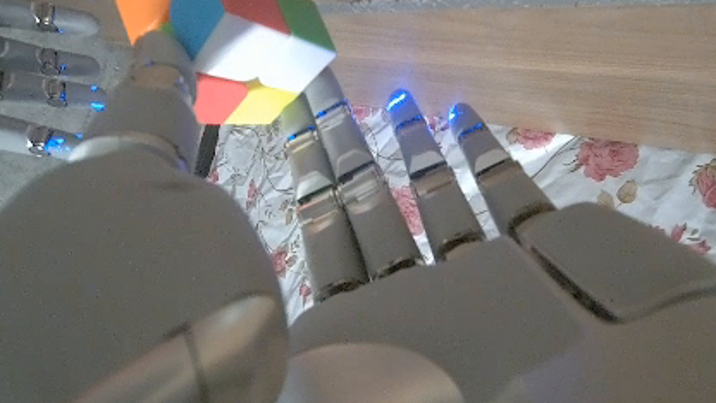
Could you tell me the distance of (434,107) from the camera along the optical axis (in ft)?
1.65

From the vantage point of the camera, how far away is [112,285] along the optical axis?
0.05m

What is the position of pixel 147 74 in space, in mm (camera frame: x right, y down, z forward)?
(-52, -29, 98)

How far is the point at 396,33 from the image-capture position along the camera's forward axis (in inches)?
13.22

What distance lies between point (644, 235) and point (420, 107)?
47.1cm

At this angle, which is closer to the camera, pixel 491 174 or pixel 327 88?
pixel 491 174

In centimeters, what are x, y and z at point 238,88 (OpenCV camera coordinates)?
(-4.1, -3.7, 13.7)

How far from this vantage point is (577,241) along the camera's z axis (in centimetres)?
7.4

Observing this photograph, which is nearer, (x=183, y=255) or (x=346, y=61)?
(x=183, y=255)

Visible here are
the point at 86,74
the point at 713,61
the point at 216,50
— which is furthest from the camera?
the point at 86,74

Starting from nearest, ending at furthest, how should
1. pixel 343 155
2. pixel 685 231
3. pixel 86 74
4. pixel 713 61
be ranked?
pixel 343 155 → pixel 713 61 → pixel 86 74 → pixel 685 231

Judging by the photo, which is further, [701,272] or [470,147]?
[470,147]

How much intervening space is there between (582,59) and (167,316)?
1.048 ft

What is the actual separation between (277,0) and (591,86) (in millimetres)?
294

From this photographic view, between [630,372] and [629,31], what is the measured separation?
0.26m

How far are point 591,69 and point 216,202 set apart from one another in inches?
12.61

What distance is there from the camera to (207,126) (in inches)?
34.60

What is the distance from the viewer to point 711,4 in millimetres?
183

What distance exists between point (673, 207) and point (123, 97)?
1.533 ft

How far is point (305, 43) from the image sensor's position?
0.435ft

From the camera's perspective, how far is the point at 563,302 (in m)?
0.06

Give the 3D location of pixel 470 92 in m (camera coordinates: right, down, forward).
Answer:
(0.126, -0.112, 0.413)

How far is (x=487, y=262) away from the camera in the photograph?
0.08 m
